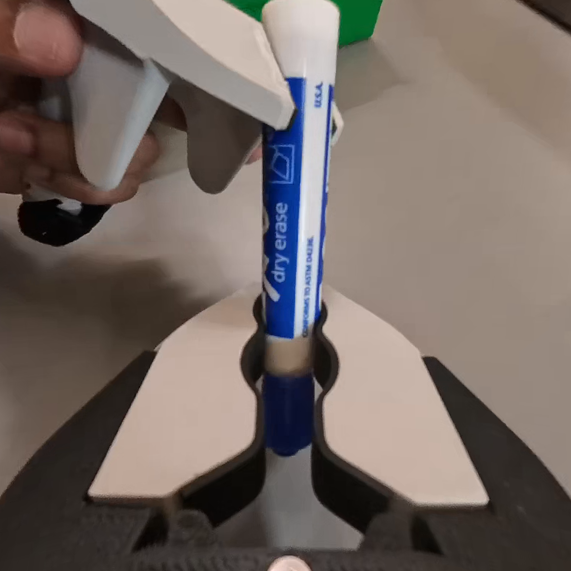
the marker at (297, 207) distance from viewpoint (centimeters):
10
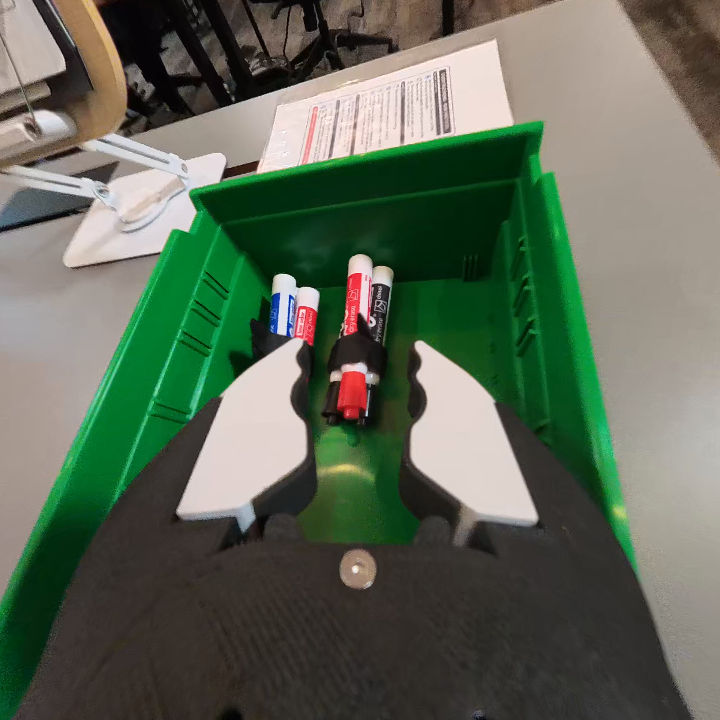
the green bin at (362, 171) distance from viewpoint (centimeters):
17
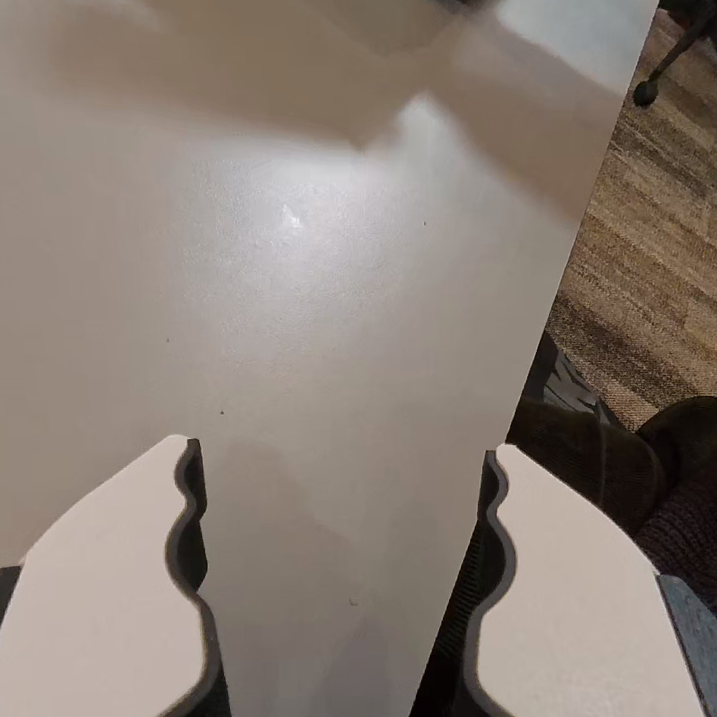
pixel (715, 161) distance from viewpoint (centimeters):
218
